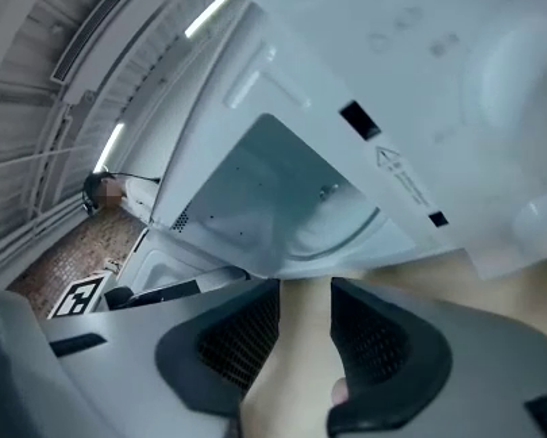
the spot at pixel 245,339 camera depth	3.5 inches.
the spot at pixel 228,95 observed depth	3.5 inches.
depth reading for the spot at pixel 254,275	14.5 inches.
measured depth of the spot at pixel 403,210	4.9 inches.
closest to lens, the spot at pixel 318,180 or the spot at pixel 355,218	The spot at pixel 355,218.
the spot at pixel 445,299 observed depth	6.2 inches.
